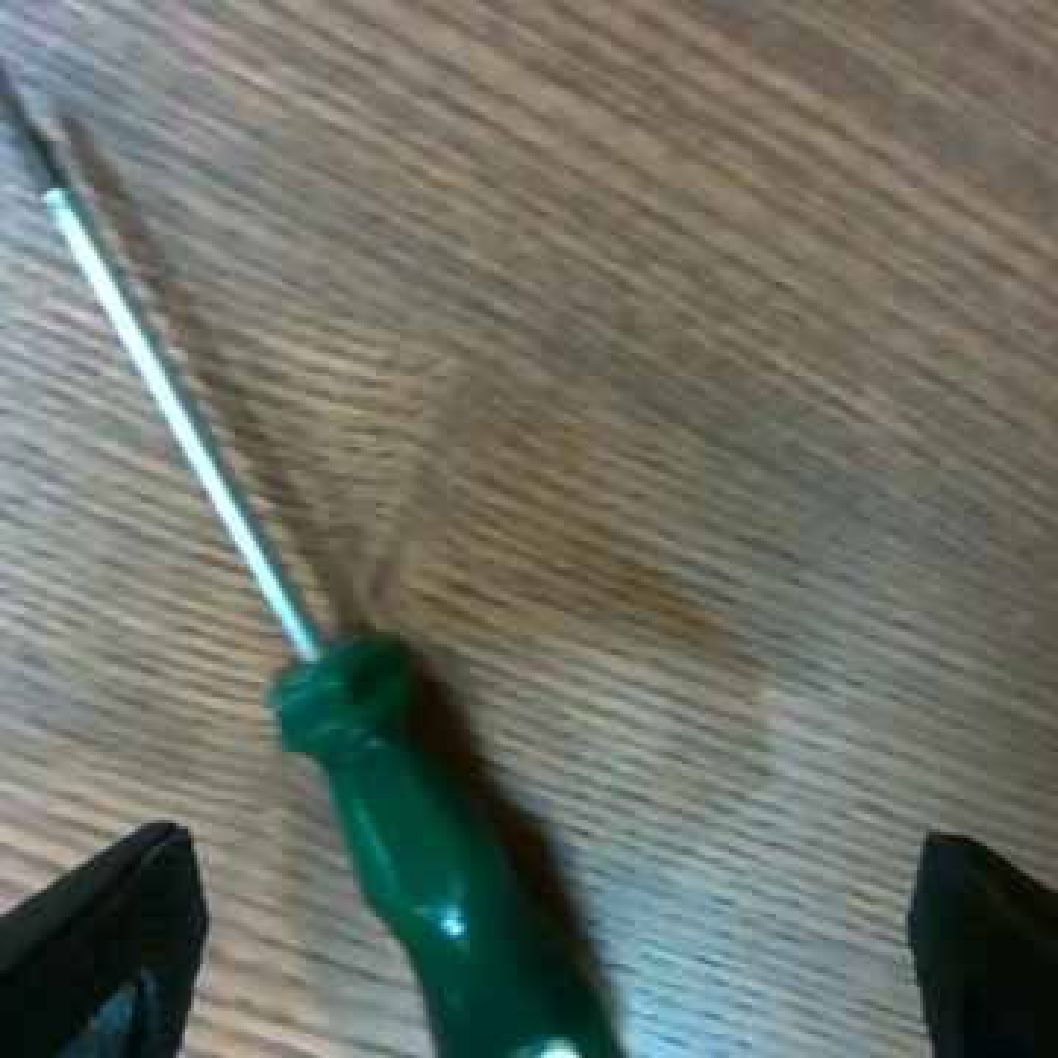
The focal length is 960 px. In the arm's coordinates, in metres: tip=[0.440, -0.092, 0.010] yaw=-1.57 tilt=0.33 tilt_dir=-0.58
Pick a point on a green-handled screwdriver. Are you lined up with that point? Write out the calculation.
Green-handled screwdriver: pixel (509, 988)
Going straight down, the gripper lands at: (522, 787)
Gap right in the image ≈ -0.003 m
Gap up in the image ≈ -0.018 m
Image right, in the arm's axes = (cos(yaw), sin(yaw)) = (cos(-1.57), sin(-1.57)) = (0.001, -1.000)
Image up, in the arm's axes = (-sin(yaw), cos(yaw)) = (1.000, 0.001)
Move = gap right × image right + gap up × image up = -0.003 × (0.001, -1.000) + (-0.018) × (1.000, 0.001) = (-0.018, 0.003) m
New position = tip + move = (0.440, -0.092) + (-0.018, 0.003) = (0.422, -0.089) m
Length of the move = √((-0.018)² + 0.003²) = 0.018 m
Lined up (within 0.02 m)? 0.018 < 0.02, so yes
